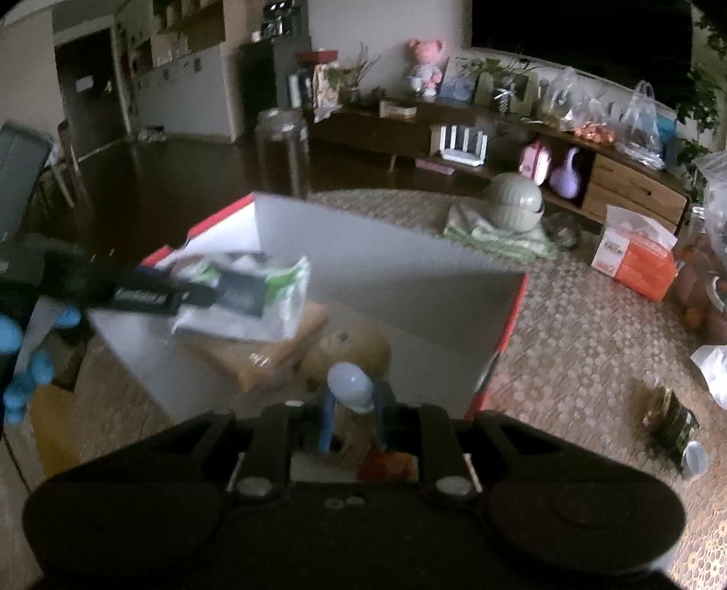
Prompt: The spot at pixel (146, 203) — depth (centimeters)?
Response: 195.0 centimeters

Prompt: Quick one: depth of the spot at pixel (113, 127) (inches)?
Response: 135.8 inches

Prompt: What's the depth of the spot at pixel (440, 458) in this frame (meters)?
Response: 0.066 meters

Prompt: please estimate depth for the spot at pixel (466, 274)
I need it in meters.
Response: 0.255 meters

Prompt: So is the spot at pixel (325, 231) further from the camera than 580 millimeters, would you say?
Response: no

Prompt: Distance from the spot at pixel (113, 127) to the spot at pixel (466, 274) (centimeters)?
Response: 551.9 centimeters

